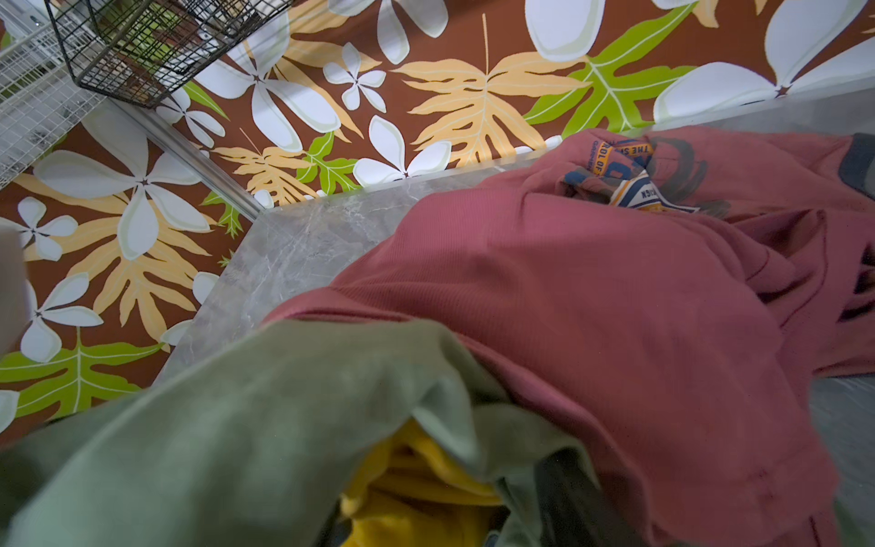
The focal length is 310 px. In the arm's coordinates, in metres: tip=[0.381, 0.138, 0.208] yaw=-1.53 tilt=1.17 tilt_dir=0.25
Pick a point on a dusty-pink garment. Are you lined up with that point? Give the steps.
Dusty-pink garment: pixel (648, 291)
Where the gripper would land if lowered vertically: (546, 494)
Offset right in the image ≈ 0.078 m
Offset up in the image ≈ 0.049 m
Image right, in the arm's axes = (cos(yaw), sin(yaw)) = (cos(-1.53), sin(-1.53)) = (0.041, -0.999)
Image up, in the arm's axes = (-sin(yaw), cos(yaw)) = (0.999, 0.041)
Move = offset right * image right + offset up * image up = 0.078 * (0.041, -0.999) + 0.049 * (0.999, 0.041) = (0.052, -0.076) m
Goal = tip + move = (0.381, 0.138) + (0.052, -0.076) = (0.433, 0.062) m
Distance to move = sqrt(0.052^2 + (-0.076)^2) = 0.092 m
Lined up (within 0.02 m)? 0.092 >= 0.02, so no
